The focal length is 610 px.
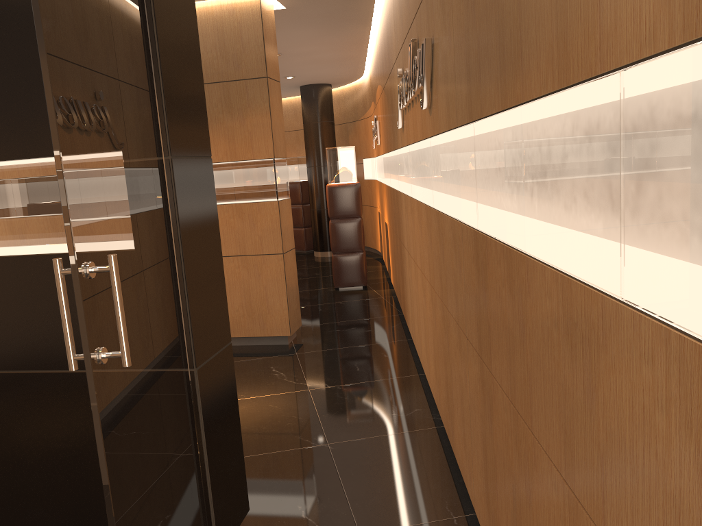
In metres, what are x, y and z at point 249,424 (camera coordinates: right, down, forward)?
(-0.71, 1.13, 4.24)

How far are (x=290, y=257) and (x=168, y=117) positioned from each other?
377 cm

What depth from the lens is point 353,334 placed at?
20.7 feet

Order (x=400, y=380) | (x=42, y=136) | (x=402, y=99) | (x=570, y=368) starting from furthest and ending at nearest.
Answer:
(x=400, y=380) → (x=402, y=99) → (x=42, y=136) → (x=570, y=368)

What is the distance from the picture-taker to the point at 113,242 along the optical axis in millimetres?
1838

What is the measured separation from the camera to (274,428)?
4.15 meters

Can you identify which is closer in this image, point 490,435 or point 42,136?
point 490,435

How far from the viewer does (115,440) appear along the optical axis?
1749mm

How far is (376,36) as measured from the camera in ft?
25.9

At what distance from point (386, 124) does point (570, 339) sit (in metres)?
6.06

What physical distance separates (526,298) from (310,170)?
10.4m

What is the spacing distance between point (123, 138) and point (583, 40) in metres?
1.44

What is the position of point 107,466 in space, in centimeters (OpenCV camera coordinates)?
(-67, 56, 168)

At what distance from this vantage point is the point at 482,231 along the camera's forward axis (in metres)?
2.22

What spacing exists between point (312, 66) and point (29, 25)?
7.47m

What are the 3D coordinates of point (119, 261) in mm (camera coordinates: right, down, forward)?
(-714, -3, 1875)

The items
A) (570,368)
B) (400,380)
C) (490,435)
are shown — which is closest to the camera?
(570,368)

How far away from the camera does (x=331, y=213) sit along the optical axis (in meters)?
8.45

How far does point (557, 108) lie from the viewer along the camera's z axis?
1352 millimetres

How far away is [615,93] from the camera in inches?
41.6

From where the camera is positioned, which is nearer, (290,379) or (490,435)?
(490,435)

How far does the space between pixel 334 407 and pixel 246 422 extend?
64cm
